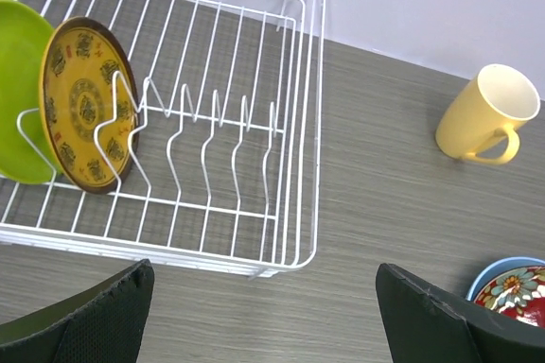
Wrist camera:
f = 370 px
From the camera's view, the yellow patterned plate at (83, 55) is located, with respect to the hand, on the left.
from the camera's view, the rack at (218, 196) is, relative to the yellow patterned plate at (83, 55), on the right.
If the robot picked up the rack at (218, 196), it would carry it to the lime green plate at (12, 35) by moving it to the left in the frame.
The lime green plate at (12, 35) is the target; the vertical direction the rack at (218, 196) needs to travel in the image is up.
